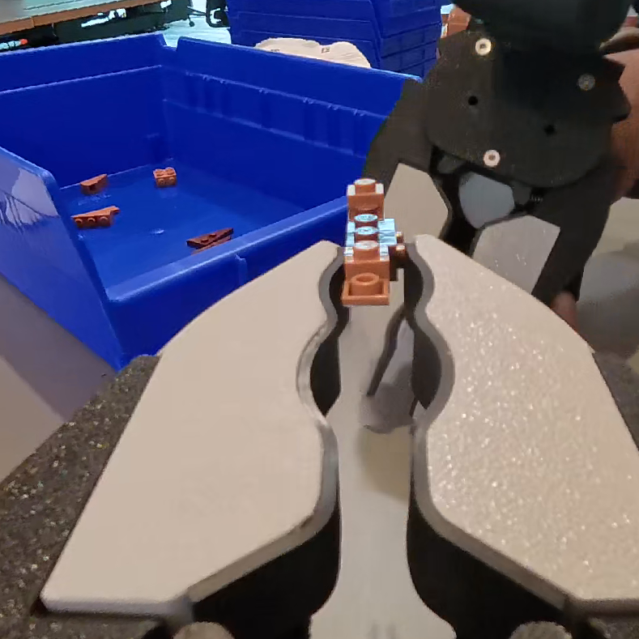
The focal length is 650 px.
Camera-to-pixel x=179, y=138 range in meters? Format: JSON

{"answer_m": 0.555}

For this photo, is pixel x=189, y=183 or pixel x=185, y=598 closer to the camera? Format: JSON

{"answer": "pixel x=185, y=598"}

Checking: how far is pixel x=385, y=455 from my camera right now in meters? Format: JSON

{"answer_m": 0.255}

